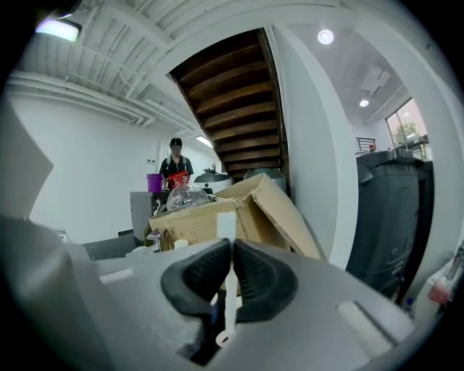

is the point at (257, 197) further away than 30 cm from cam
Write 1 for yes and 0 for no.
0
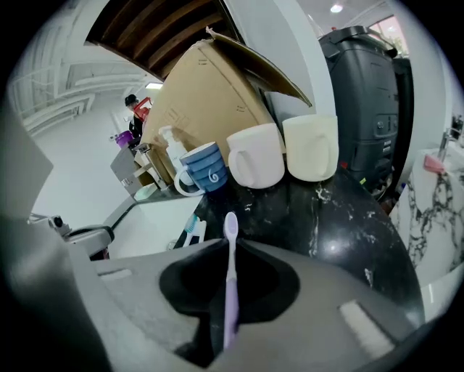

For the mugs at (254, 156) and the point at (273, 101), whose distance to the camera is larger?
The point at (273, 101)
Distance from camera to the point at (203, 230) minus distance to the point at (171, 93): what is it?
Around -4.4 cm
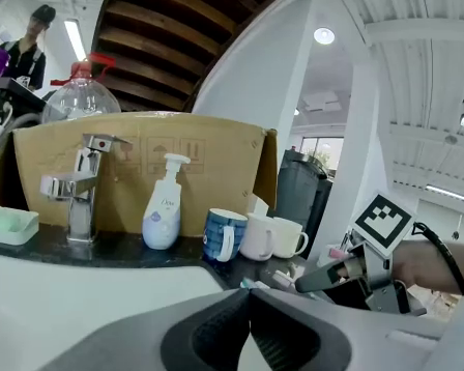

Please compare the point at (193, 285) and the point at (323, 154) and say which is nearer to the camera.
The point at (193, 285)
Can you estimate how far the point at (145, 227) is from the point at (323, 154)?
Around 444.5 cm
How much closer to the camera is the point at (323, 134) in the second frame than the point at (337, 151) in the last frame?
336.8 cm
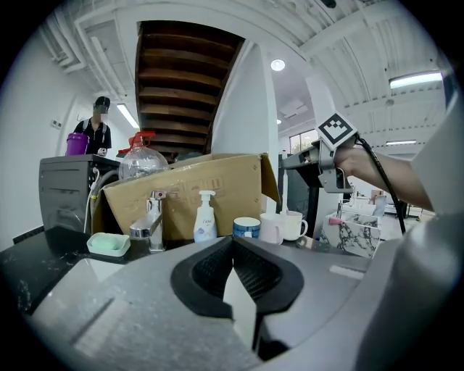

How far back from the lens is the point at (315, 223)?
Around 110.8 cm
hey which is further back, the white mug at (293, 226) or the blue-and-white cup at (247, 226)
The white mug
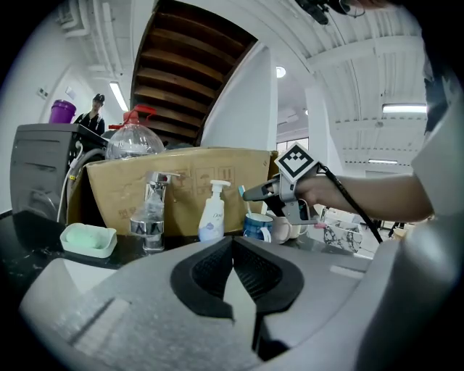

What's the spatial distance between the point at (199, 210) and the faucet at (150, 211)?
Around 16.1 cm
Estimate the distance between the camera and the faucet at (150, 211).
Around 13.4 cm
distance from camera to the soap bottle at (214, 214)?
Around 25.0 cm
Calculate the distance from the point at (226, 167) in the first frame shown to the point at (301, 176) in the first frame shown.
Around 169.5 cm
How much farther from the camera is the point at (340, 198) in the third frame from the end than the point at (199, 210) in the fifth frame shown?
87.0 cm
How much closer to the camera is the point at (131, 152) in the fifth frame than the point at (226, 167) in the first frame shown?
217.6 cm
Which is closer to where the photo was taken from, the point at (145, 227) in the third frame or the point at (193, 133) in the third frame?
The point at (145, 227) in the third frame
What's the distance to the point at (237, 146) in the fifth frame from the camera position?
Around 106.0 cm
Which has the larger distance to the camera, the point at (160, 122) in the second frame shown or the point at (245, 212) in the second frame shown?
The point at (160, 122) in the second frame shown
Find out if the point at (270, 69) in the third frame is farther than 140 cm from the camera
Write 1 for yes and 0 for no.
0
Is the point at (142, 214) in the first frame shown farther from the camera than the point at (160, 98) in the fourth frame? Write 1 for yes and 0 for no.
0
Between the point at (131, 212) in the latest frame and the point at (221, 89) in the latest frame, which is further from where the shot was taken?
The point at (221, 89) in the latest frame
